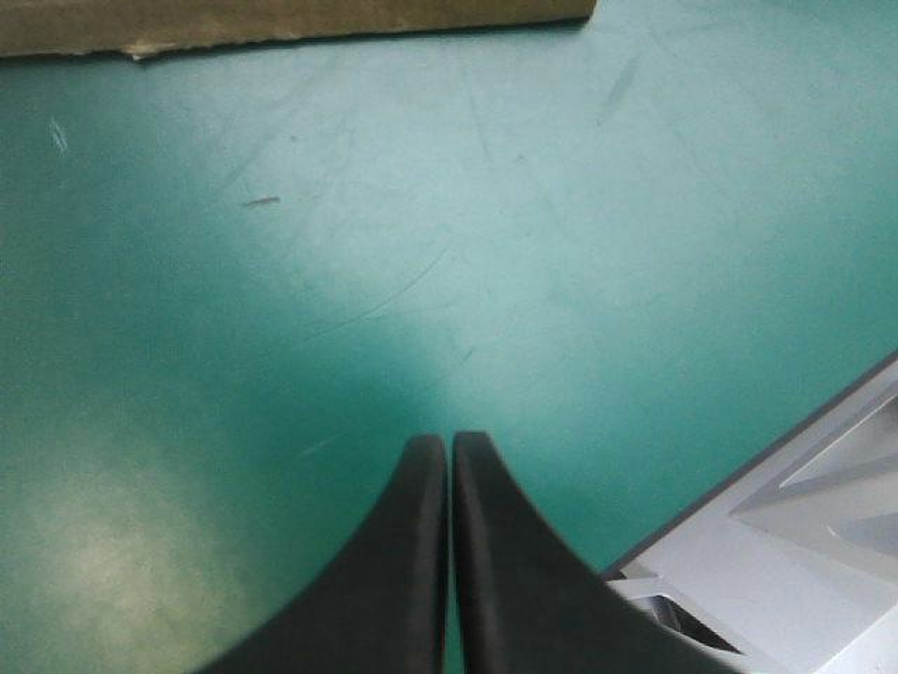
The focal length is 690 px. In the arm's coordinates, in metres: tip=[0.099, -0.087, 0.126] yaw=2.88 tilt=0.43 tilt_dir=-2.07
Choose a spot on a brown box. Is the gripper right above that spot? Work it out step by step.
Brown box: at (138, 28)
Where the gripper would land: (425, 438)
Gap right in the picture ≈ -0.070 m
Gap up in the picture ≈ 0.108 m
Picture right, in the arm's axes = (cos(yaw), sin(yaw)) = (cos(2.88), sin(2.88)) = (-0.966, 0.259)
Picture up, in the arm's axes = (-sin(yaw), cos(yaw)) = (-0.259, -0.966)
Move = gap right × picture right + gap up × picture up = -0.070 × (-0.966, 0.259) + 0.108 × (-0.259, -0.966) = (0.040, -0.122) m
Target = tip + move = (0.099, -0.087) + (0.040, -0.122) = (0.139, -0.209) m
Distance to move = √(0.040² + (-0.122)²) = 0.128 m
Lined up (within 0.02 m)? 0.128 ≥ 0.02, so no
